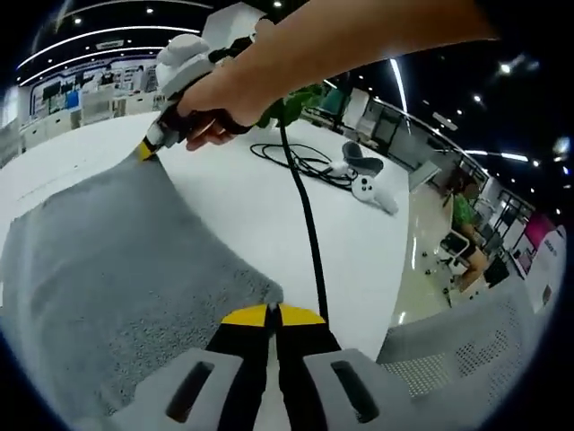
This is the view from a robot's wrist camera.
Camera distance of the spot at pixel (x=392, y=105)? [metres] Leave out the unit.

4.308

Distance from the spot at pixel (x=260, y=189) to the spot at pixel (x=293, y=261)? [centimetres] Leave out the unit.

16.1

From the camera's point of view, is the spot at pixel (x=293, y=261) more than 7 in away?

Yes.

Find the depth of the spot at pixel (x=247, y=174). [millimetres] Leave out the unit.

370

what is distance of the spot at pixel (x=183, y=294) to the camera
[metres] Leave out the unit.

0.129

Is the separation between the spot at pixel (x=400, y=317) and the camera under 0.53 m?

No.

